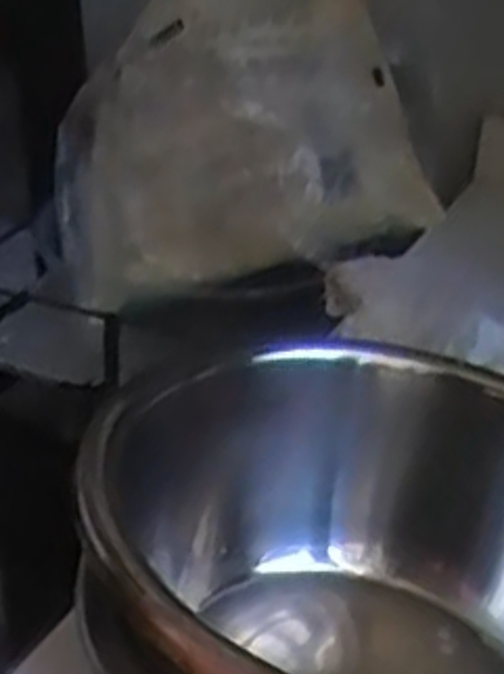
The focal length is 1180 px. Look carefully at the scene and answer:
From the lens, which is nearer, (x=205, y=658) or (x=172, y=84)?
(x=205, y=658)

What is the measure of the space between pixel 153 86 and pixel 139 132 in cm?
3.2

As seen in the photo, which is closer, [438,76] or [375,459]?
[375,459]

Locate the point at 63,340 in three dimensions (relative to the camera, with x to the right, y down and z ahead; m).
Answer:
(-0.126, 0.003, 0.798)

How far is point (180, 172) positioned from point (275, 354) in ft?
1.341

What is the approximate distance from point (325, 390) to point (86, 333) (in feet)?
1.321

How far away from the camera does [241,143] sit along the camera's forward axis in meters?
0.767

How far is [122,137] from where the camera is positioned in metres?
0.844

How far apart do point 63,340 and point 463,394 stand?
0.421 metres

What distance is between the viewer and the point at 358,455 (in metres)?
0.413

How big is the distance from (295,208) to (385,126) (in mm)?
92

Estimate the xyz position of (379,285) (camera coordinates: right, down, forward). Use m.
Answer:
(0.073, -0.029, 0.673)

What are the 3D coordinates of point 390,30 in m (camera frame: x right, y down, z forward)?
(0.099, -0.217, 0.867)

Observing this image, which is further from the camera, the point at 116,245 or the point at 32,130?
the point at 32,130

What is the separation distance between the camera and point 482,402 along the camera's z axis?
1.395 feet

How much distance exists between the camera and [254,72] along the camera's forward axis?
0.769 metres

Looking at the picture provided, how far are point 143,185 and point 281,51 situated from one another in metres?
0.129

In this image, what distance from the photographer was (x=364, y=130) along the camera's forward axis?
2.570 feet

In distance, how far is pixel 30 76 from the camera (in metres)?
1.799

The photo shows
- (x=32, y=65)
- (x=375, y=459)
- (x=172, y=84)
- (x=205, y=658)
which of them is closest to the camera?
(x=205, y=658)

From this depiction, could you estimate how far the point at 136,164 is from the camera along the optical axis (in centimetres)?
83.4

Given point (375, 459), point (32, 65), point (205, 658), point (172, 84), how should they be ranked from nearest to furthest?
1. point (205, 658)
2. point (375, 459)
3. point (172, 84)
4. point (32, 65)

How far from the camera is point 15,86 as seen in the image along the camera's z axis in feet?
6.050
